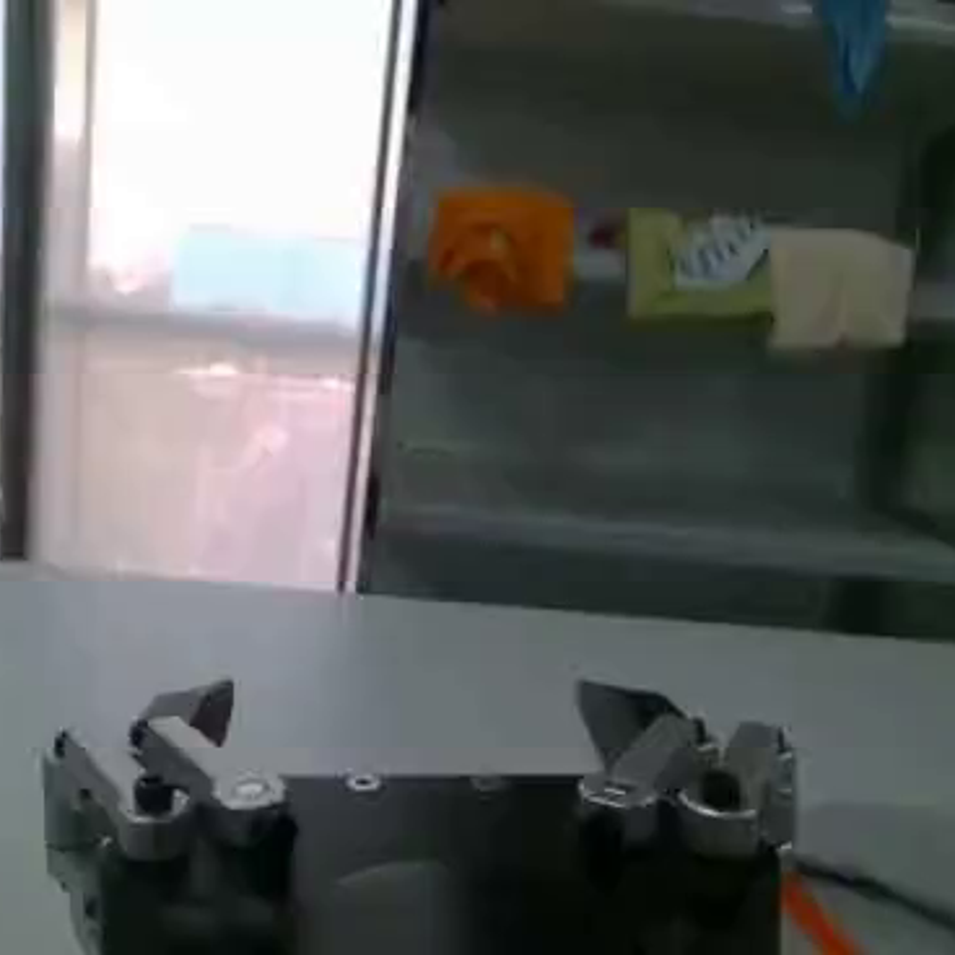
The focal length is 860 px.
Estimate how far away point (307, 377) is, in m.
1.702
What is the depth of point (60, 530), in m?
1.785
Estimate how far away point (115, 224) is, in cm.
165.9
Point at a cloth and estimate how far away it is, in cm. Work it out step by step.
Position in the image: (842, 273)
Endpoints: (842, 232), (842, 346)
Size in the image = 346 - 232 = 114 px
Actual size ≈ 14.9 cm
Distance from the camera = focal length * actual size / size in the image = 860 * 14.9 / 114 = 112.4 cm
